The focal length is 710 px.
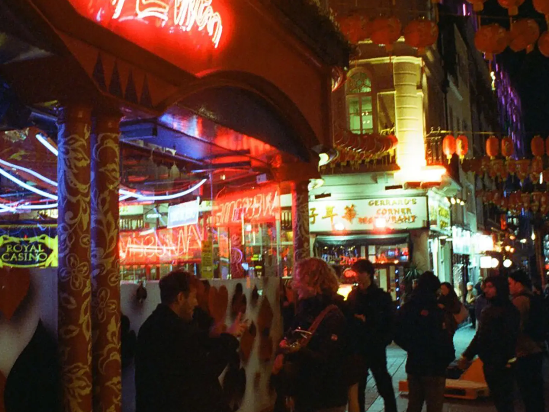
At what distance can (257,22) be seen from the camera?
812cm

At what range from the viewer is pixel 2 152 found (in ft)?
26.3

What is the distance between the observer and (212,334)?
14.9ft

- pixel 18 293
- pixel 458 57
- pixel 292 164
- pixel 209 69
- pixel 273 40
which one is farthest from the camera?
pixel 458 57

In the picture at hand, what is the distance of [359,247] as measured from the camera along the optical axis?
81.1 feet

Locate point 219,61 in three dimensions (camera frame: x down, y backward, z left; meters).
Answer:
(-1.44, -7.11, 0.55)

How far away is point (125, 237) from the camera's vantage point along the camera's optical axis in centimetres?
1237

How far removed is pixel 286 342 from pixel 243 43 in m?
3.47

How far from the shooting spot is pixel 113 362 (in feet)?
17.1

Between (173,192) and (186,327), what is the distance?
7.54 metres

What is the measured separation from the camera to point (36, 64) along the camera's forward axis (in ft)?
15.9

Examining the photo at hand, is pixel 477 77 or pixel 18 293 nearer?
pixel 18 293

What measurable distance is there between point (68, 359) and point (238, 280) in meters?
2.98

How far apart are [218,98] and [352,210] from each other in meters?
16.5

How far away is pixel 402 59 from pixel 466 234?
50.1 ft

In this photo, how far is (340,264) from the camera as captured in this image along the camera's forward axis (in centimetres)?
2318

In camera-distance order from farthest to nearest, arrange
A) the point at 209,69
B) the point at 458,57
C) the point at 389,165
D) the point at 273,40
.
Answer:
the point at 458,57, the point at 389,165, the point at 273,40, the point at 209,69

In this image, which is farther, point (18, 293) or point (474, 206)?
point (474, 206)

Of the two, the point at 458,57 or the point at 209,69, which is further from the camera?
the point at 458,57

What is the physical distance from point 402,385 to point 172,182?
5.54 metres

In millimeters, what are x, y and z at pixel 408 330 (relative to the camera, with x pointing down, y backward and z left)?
(1295, -7631, -1387)

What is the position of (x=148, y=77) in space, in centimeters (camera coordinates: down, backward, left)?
(-107, -587, 104)

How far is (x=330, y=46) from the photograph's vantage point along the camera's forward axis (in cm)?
1048
